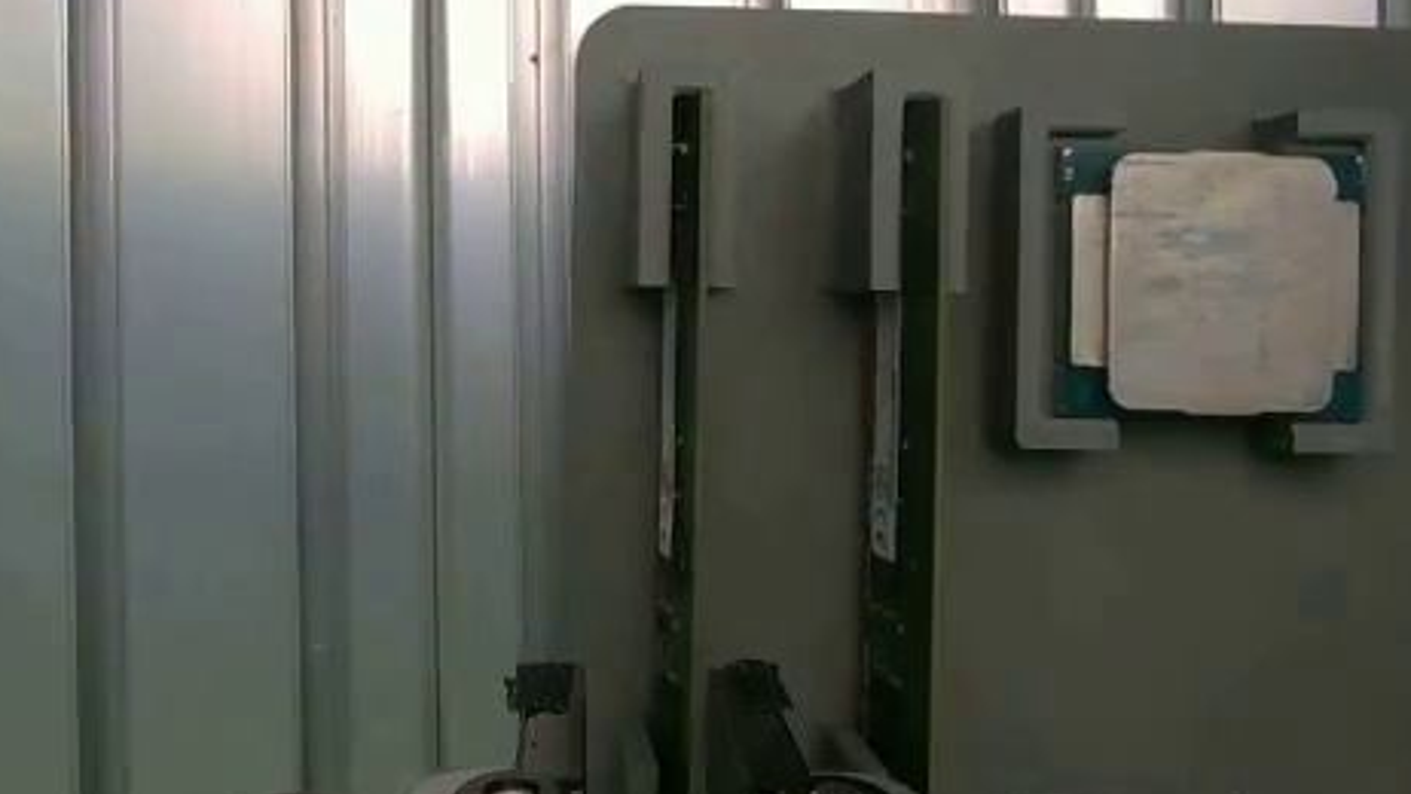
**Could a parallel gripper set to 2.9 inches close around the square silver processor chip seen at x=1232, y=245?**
Yes

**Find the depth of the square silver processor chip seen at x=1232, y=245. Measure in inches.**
Roughly 7.7 inches from the viewpoint.

